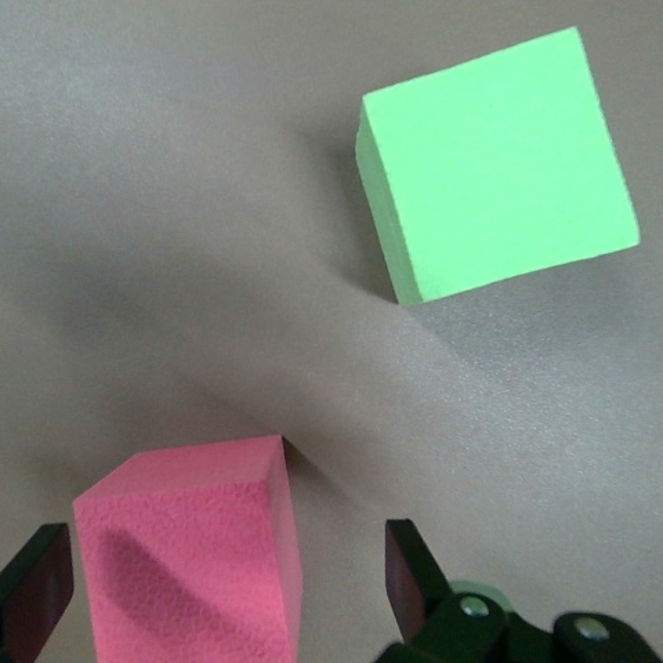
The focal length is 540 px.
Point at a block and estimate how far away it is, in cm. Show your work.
Position in the image: (488, 162)
Opposite edges: (459, 66), (521, 273)
Apparent span = sqrt((521 - 459)^2 + (273 - 66)^2) = 216 px
Physical span ≈ 5.9 cm
Distance from the camera = focal length * physical span / apparent span = 540 * 5.9 / 216 = 14.8 cm
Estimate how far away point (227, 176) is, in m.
0.211
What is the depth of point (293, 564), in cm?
18.7
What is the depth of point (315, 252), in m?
0.208
